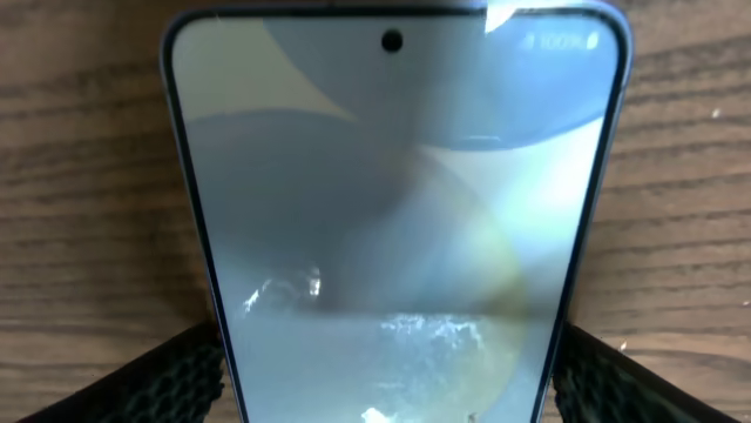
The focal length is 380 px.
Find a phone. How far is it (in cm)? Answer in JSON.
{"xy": [394, 129], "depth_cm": 6.3}
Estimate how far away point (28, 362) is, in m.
0.10
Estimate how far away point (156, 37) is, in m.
0.07
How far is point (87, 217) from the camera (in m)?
0.08
